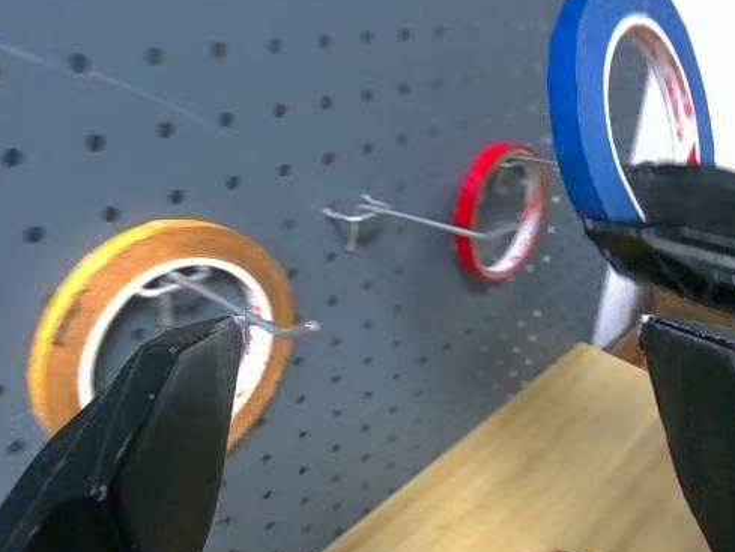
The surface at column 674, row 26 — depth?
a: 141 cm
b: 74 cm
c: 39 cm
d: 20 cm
d
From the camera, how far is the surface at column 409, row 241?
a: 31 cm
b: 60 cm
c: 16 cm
a
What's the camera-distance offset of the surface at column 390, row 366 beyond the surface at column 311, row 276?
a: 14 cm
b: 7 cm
b
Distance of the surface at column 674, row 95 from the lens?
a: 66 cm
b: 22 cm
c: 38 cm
b
